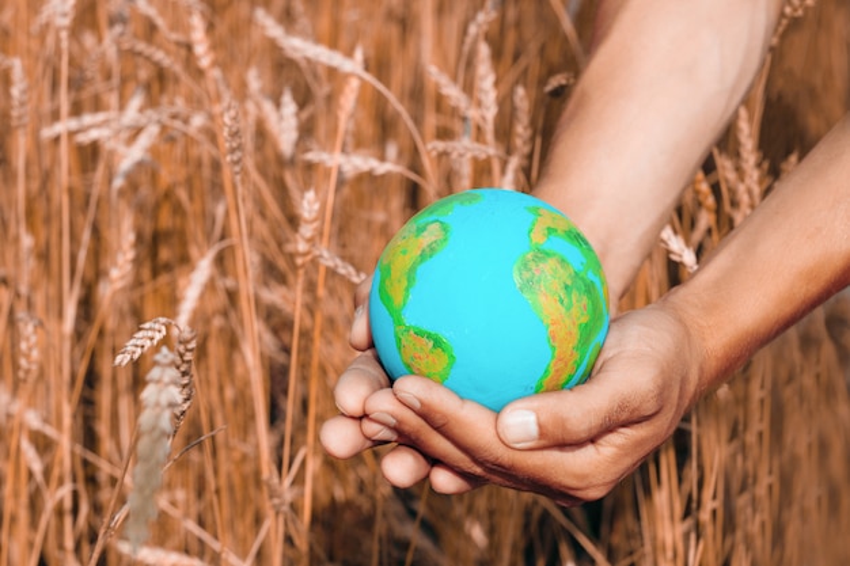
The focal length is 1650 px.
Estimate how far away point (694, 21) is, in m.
0.87
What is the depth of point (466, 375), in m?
0.74
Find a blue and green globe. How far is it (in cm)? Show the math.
Location: (489, 297)
Edge pixels: (372, 287), (606, 308)
Apparent span = √((606 − 372)² + (308 − 287)²) = 235 px
True span ≈ 10.5 cm
Depth = focal length × true span ÷ apparent span = 1650 × 10.5 ÷ 235 = 73.7 cm
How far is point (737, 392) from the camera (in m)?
0.90
